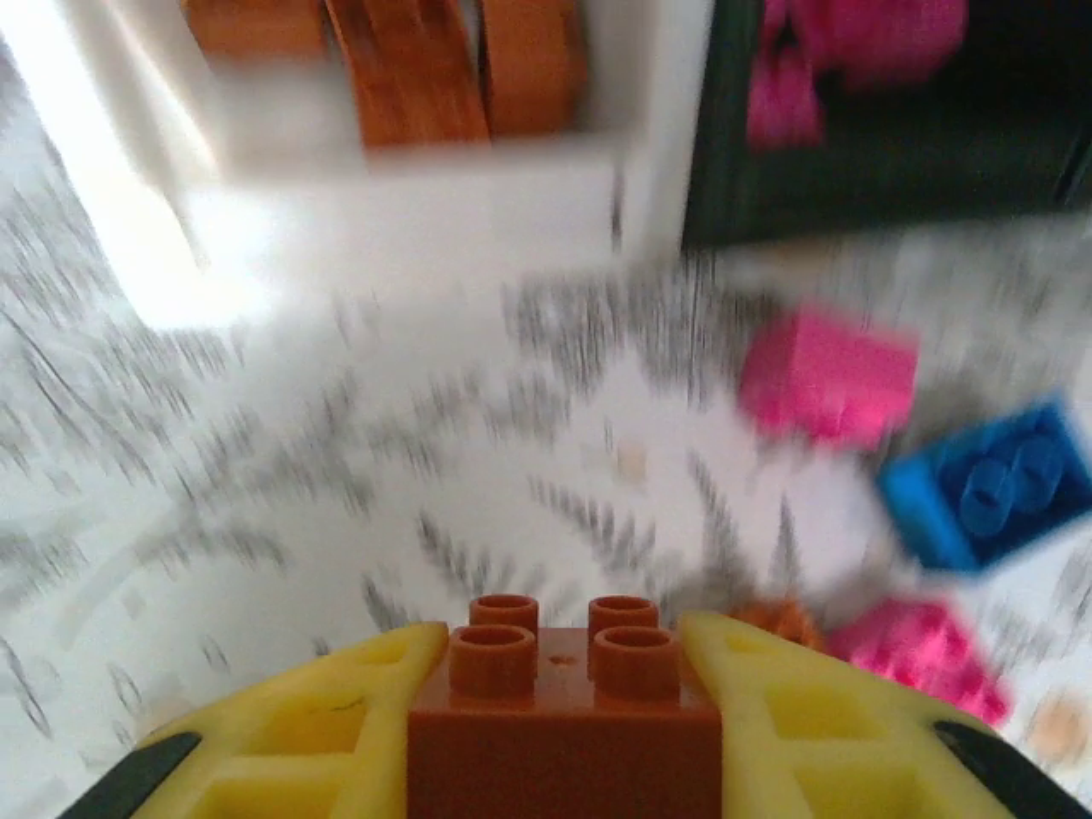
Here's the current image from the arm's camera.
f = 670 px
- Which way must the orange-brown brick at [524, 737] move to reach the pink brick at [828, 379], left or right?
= right
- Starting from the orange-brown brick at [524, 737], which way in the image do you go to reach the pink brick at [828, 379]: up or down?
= up
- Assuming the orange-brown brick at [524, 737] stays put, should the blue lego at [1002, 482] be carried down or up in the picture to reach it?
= down
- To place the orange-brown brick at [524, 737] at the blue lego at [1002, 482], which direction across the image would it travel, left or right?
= right
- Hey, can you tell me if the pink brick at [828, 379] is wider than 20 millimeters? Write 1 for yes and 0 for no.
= 1
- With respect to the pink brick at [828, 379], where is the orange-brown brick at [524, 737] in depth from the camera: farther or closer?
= closer
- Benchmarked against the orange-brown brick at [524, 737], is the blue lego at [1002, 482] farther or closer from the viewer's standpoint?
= farther
